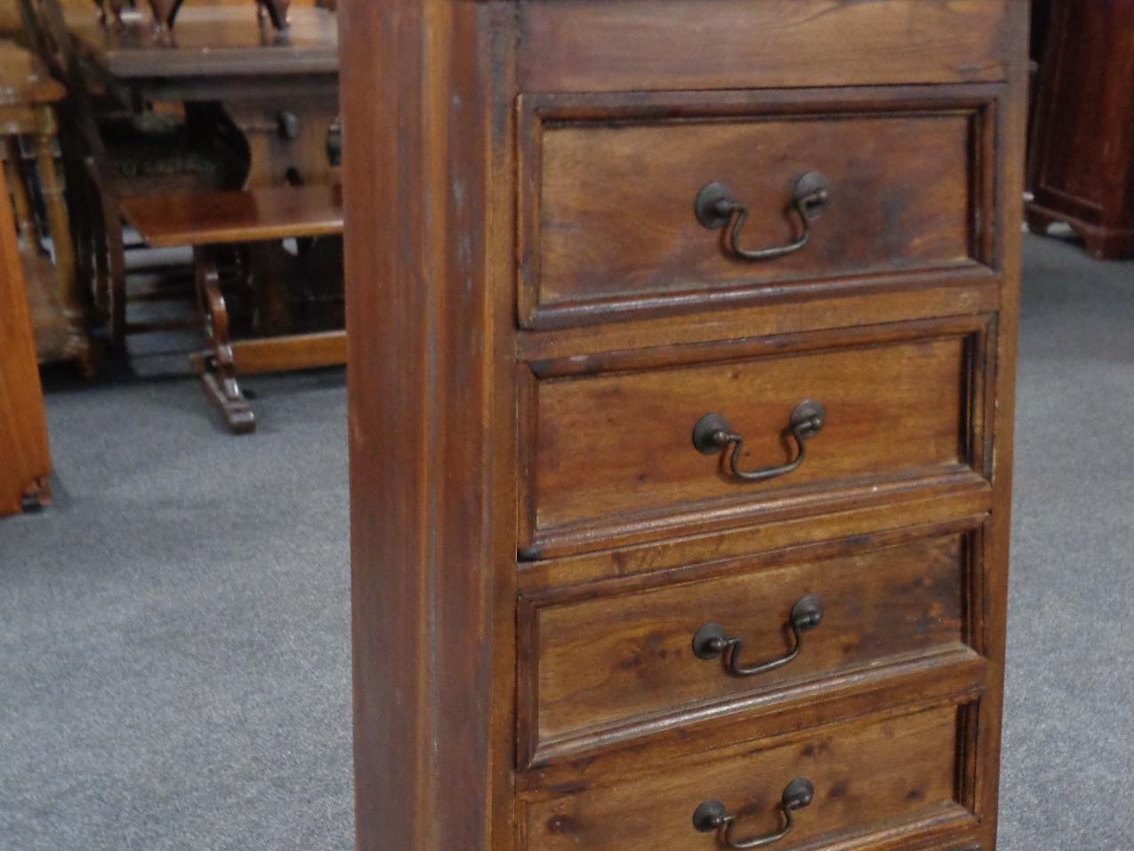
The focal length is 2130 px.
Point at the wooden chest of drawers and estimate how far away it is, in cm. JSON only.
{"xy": [679, 589], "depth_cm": 157.5}
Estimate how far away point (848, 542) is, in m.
1.62
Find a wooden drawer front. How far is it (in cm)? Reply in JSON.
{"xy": [761, 164], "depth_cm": 147.8}
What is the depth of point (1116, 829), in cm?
254.7
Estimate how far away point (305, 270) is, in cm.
435.9
